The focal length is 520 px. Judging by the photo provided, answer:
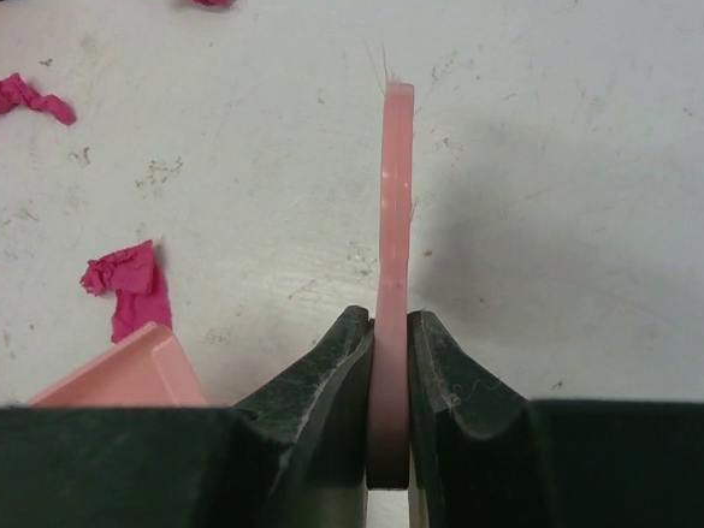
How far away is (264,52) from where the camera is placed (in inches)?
15.07

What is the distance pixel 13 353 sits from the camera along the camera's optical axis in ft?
1.256

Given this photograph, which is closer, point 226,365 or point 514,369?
point 514,369

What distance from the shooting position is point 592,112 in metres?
0.309

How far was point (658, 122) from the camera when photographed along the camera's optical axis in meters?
0.297

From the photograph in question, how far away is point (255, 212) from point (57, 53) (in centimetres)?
23.2

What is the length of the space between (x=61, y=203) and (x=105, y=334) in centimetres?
10.8

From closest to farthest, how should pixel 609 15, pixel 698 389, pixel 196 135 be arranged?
pixel 698 389 < pixel 609 15 < pixel 196 135

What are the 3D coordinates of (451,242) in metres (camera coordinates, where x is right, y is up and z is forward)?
(0.061, 0.013, 0.316)

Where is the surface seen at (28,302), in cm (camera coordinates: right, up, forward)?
(-22.8, -2.7, 38.9)

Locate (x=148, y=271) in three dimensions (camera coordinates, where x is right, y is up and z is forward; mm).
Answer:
(-133, -5, 357)

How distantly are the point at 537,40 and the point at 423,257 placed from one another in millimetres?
162

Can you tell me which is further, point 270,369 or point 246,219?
point 246,219

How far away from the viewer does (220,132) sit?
0.377 meters

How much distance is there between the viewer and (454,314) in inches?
12.05

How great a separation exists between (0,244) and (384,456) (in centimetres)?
39.9

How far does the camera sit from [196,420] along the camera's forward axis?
3.3cm

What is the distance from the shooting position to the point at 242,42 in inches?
15.33

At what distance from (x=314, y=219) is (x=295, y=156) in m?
0.048

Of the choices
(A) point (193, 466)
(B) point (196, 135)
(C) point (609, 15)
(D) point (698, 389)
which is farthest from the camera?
(B) point (196, 135)

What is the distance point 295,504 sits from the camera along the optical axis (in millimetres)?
53

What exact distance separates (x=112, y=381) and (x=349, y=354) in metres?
0.203

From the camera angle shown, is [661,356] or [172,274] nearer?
[661,356]
